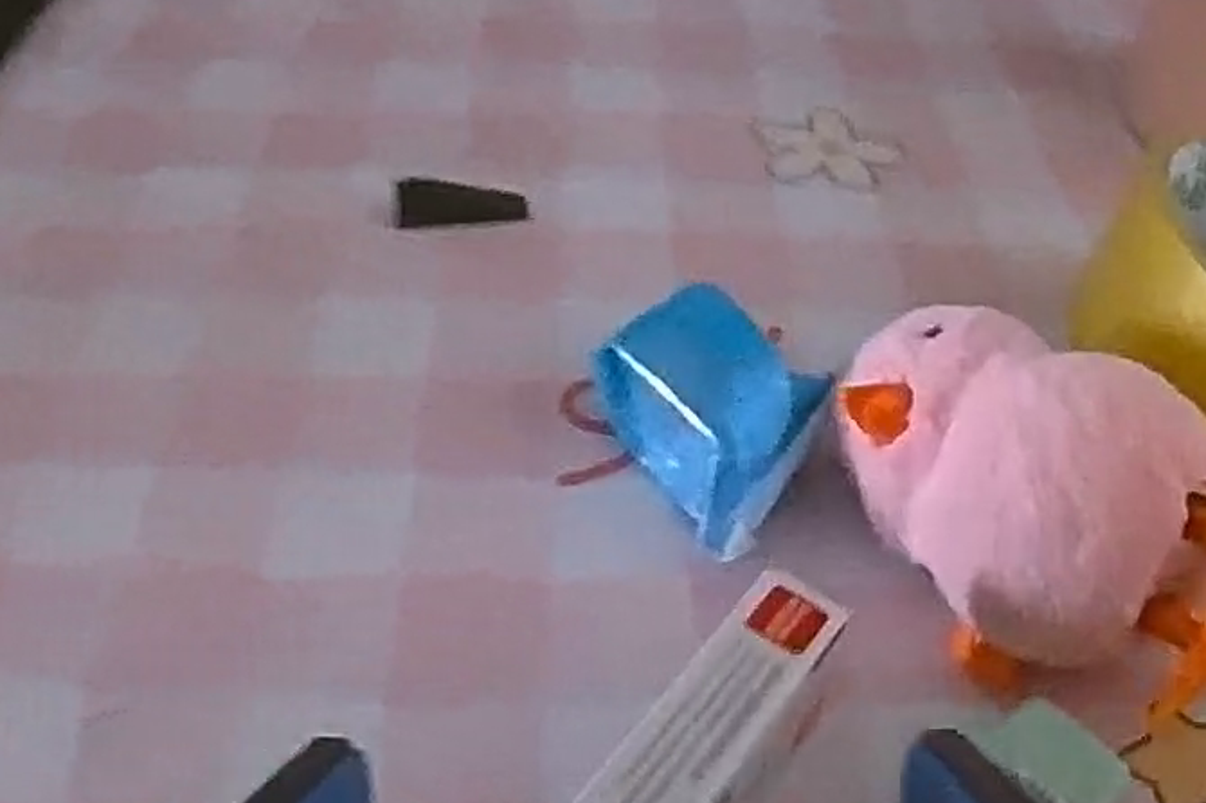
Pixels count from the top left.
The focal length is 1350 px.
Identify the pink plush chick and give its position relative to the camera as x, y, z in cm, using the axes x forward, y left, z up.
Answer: (20.9, -6.2, -1.0)
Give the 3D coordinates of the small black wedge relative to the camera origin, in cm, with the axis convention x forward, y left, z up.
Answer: (31.3, 4.5, 5.5)
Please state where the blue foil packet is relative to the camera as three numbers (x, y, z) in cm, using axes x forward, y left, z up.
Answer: (24.4, -1.1, 0.3)
